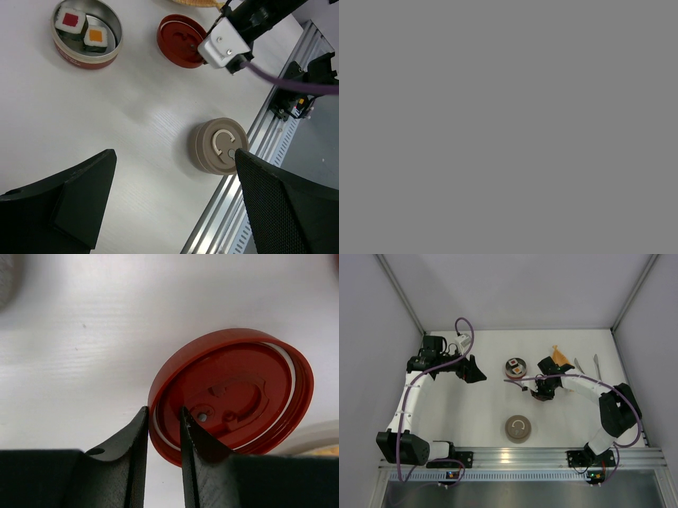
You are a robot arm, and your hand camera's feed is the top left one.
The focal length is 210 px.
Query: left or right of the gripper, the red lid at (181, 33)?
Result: My answer: right.
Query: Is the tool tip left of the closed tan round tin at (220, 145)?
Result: yes
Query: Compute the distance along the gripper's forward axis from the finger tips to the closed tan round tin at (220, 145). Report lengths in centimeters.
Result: Still 15.2 cm.
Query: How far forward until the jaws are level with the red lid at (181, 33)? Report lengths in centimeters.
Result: Around 34.3 cm to go.
